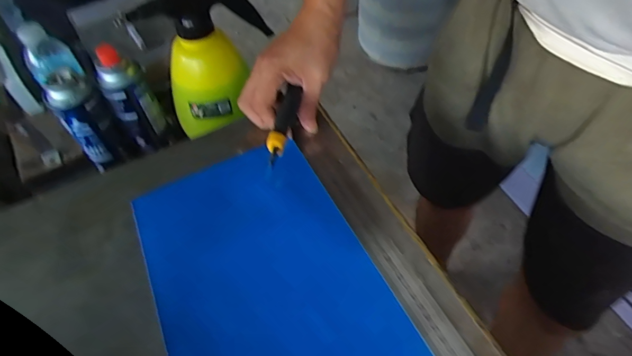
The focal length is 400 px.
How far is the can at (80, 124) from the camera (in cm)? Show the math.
Endpoints: (50, 73), (119, 161)
Physical span ≈ 16.6 cm
Apparent span = √((119 − 50)² + (161 − 73)²) = 112 px
Distance = focal length × physical span / apparent span = 400 × 16.6 / 112 = 59.3 cm
